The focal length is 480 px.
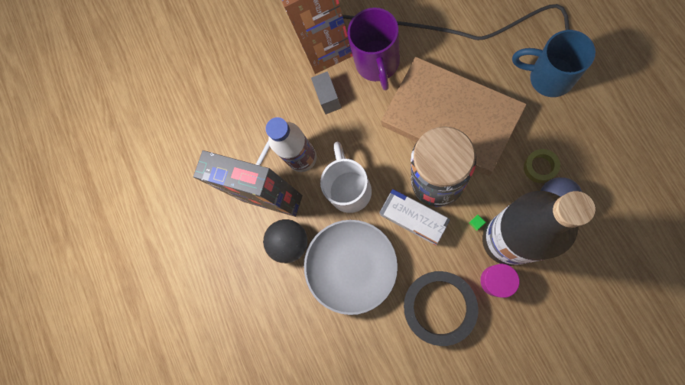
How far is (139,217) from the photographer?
800mm

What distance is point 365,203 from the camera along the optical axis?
0.736 meters

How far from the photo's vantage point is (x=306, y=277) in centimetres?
70.8

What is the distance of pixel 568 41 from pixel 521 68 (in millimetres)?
72

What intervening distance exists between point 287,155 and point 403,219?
19.3 centimetres

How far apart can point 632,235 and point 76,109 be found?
93.4 centimetres

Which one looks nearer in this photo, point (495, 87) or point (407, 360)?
point (407, 360)

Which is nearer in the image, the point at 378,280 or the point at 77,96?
the point at 378,280

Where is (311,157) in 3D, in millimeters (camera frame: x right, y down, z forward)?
(-48, -54, 744)

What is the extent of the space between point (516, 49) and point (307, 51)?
333mm

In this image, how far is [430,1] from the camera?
799 mm

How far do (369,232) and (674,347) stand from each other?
17.49 inches

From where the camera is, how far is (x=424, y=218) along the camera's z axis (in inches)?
27.44

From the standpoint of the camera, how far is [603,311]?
673mm

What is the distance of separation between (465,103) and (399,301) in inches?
12.43

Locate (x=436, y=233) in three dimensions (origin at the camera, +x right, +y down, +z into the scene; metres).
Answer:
(0.135, 0.059, 0.691)

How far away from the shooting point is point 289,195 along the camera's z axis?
696 mm

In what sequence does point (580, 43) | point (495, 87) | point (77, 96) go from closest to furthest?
point (580, 43) < point (495, 87) < point (77, 96)

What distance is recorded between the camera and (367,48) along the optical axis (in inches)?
31.29

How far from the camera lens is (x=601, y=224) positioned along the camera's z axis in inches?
27.35

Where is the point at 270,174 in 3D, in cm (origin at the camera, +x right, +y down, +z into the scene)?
(-9.0, -2.2, 59.5)

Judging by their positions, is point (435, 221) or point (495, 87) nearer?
point (435, 221)

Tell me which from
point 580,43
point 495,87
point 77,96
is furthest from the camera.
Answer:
point 77,96
